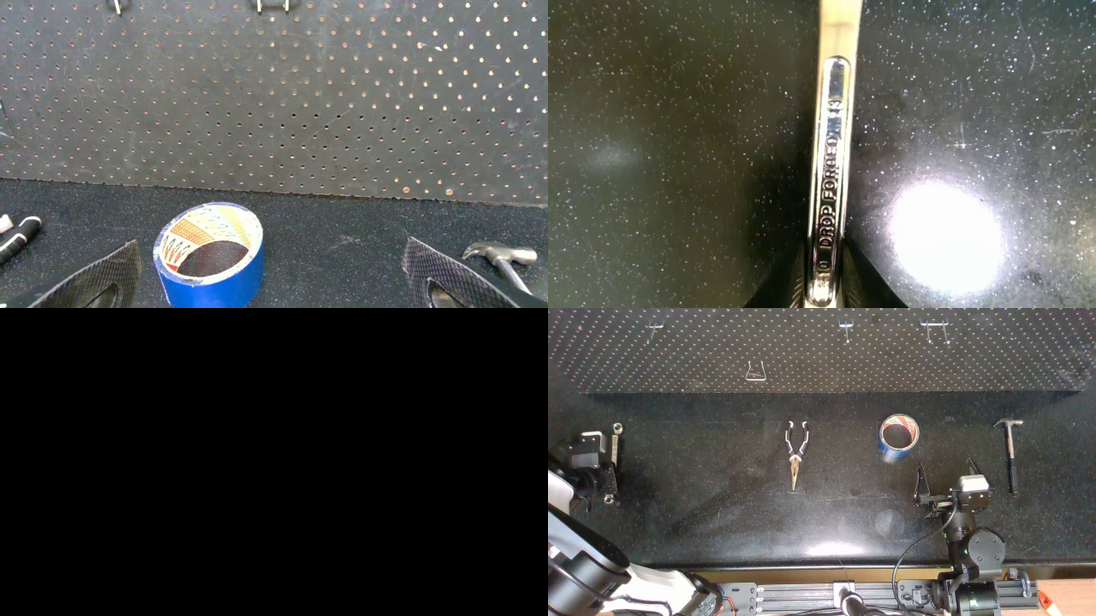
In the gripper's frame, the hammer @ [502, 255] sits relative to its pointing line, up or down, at 0.127 metres down.
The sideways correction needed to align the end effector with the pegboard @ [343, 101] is 0.074 metres right.
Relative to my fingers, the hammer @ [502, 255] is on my right.
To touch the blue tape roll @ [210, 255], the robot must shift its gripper 0.065 metres left, 0.146 metres down and 0.125 metres forward.
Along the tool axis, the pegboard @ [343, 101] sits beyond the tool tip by 0.231 metres.
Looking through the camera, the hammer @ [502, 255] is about 0.256 metres away.
